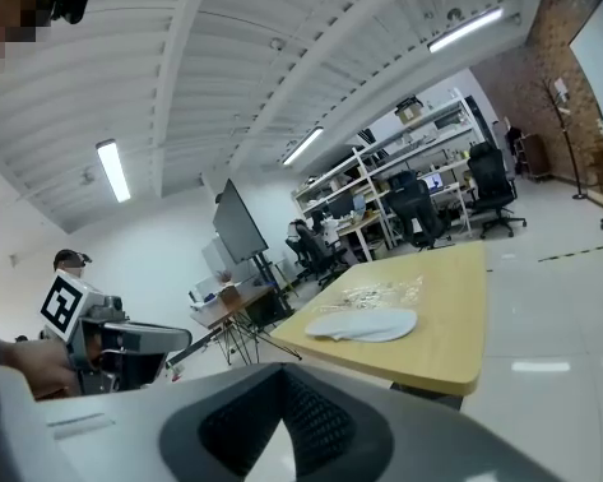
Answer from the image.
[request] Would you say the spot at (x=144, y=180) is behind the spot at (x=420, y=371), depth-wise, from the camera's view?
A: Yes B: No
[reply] A
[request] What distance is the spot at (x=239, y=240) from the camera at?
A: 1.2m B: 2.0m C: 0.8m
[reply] B
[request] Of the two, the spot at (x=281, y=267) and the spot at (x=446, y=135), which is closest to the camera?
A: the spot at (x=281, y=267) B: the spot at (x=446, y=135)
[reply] B
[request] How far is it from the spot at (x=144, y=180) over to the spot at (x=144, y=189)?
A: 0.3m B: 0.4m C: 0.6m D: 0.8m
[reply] A
